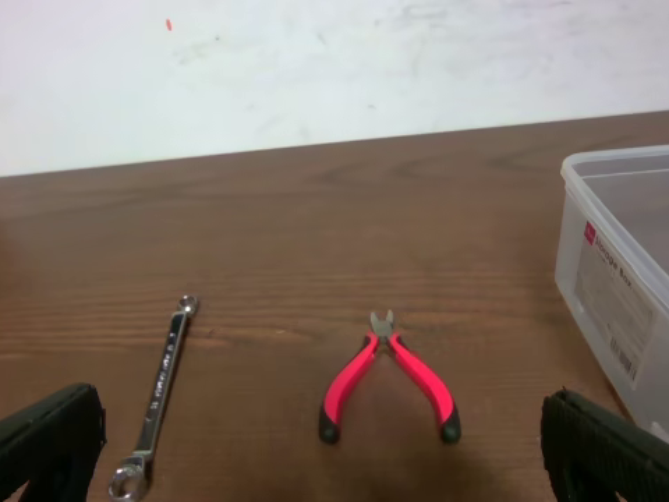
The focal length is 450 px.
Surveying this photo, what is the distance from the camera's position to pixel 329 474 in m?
0.246

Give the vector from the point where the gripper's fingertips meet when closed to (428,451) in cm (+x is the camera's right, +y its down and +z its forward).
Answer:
(5.5, 7.7, 15.6)

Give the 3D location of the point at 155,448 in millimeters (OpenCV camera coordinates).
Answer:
(-108, 119, 268)

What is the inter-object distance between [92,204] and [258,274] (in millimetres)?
279

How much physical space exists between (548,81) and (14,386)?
62.4cm

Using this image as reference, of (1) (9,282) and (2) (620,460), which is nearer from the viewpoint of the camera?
(2) (620,460)

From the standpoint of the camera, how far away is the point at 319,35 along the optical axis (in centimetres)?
52.3

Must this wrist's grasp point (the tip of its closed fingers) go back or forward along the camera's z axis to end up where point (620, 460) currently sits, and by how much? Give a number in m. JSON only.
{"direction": "back", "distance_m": 0.023}

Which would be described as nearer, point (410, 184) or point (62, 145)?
point (410, 184)

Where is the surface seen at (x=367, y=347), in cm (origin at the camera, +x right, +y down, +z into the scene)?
(2.1, 6.5, 30.2)

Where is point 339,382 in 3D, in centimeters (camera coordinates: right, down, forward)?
(0.3, 8.2, 28.2)

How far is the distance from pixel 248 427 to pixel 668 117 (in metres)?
0.607

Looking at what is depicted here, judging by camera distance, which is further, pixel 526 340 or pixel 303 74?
pixel 303 74

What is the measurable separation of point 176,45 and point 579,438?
575 mm

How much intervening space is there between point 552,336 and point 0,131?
0.696 meters

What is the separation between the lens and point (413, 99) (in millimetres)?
567

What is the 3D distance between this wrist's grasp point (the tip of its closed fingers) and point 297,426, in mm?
192

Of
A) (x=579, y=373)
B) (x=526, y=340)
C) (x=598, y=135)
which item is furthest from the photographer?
(x=598, y=135)

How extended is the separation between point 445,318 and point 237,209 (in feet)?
0.863

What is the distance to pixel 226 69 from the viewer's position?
54.5cm

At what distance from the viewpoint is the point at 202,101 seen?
0.568 metres

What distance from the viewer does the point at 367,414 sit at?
0.898ft

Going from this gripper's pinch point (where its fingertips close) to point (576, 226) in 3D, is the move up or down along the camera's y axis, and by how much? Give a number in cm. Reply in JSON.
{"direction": "up", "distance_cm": 4.9}

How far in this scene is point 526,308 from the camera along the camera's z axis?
33.0 cm

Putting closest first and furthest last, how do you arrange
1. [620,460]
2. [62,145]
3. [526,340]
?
1. [620,460]
2. [526,340]
3. [62,145]

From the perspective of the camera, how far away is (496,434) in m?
0.255

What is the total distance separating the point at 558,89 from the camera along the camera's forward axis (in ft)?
1.834
